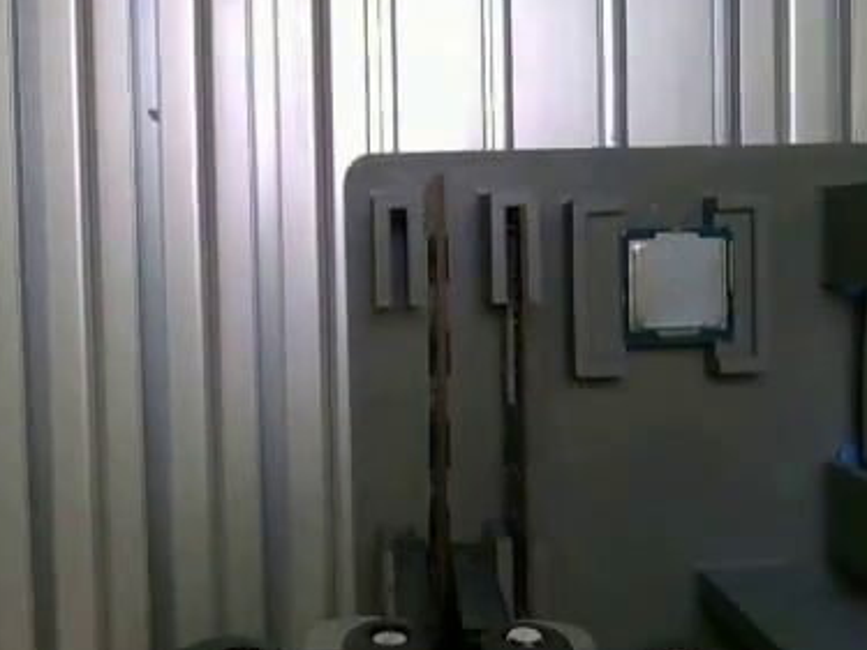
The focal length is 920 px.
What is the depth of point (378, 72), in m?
0.305
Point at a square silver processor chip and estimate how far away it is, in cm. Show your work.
Location: (676, 267)
Endpoints: (678, 230), (678, 338)
Apparent span = 338 - 230 = 108 px
Actual span ≈ 3.5 cm
Distance = focal length × actual span / apparent span = 920 × 3.5 / 108 = 29.8 cm
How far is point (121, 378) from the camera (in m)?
0.308
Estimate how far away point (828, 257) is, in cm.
30.1
